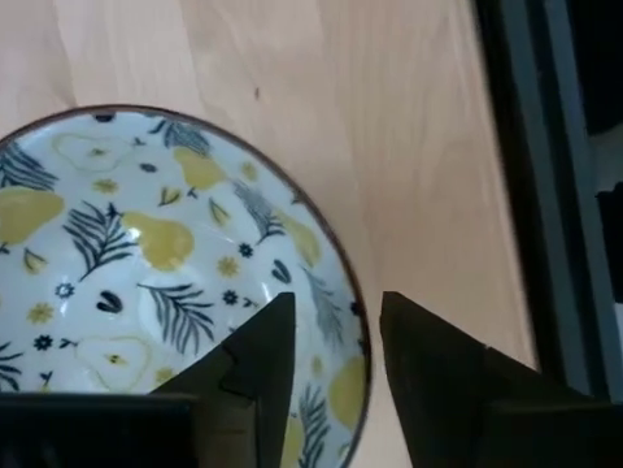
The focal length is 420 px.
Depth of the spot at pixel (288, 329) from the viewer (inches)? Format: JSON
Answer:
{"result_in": 3.5}
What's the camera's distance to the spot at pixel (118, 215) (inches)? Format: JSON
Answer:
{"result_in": 5.4}
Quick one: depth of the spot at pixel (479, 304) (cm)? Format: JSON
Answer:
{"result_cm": 15.6}
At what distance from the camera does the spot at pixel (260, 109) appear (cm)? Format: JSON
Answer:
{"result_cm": 15.2}
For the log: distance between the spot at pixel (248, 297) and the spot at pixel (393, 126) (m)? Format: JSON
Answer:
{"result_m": 0.079}
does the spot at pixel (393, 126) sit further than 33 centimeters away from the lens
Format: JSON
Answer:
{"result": false}
